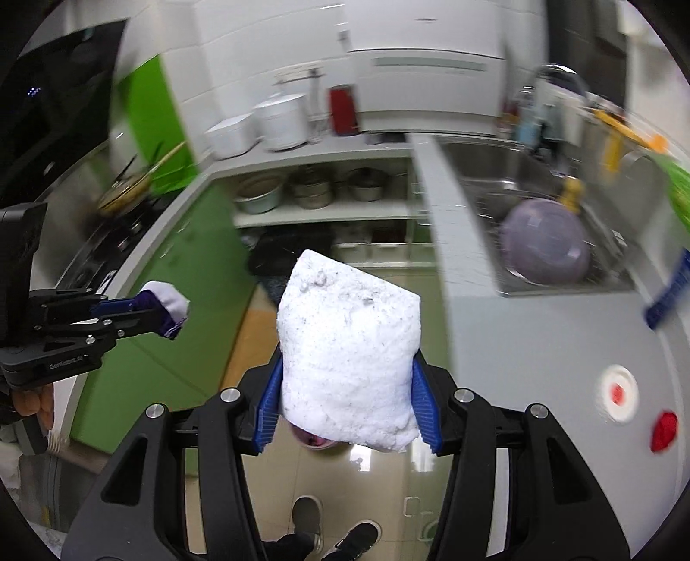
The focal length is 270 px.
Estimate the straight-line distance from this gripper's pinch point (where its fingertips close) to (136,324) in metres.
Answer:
0.158

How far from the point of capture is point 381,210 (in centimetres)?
126.4

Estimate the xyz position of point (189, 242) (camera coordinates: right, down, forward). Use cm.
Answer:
(-64.9, -15.3, 96.0)

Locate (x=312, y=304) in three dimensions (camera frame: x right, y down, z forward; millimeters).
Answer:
(-13, 10, 104)

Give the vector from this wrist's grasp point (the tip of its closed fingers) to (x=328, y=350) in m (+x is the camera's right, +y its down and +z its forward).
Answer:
(-0.007, -0.010, -0.032)

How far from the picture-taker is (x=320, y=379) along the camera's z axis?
0.309 ft

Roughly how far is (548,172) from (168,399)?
1.582 m

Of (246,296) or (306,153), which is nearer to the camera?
(306,153)

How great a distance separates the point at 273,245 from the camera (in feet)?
4.147

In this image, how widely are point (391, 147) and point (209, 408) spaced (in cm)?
105.7

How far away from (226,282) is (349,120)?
98.0cm

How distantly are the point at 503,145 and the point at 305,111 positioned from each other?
83.1 cm

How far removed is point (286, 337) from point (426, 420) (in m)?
0.061

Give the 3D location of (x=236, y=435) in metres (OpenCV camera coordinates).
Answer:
(-0.031, 0.044, 0.061)

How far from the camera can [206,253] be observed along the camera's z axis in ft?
3.566

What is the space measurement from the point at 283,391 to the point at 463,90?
1.022 m

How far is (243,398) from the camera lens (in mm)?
72

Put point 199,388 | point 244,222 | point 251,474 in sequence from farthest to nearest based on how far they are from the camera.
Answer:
1. point 244,222
2. point 199,388
3. point 251,474

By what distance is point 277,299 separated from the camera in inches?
52.79

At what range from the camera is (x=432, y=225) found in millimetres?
506

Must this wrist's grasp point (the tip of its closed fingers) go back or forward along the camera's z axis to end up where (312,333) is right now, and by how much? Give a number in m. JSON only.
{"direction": "back", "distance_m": 0.030}

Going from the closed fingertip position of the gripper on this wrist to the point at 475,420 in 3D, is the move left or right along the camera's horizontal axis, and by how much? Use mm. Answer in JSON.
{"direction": "right", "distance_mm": 36}

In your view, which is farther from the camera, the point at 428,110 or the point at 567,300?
the point at 428,110

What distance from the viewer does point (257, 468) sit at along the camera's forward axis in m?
0.891

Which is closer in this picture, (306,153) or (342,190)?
(306,153)

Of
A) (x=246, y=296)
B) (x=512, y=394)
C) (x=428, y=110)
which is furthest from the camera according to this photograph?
(x=246, y=296)

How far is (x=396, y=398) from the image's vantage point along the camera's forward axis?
9.7cm
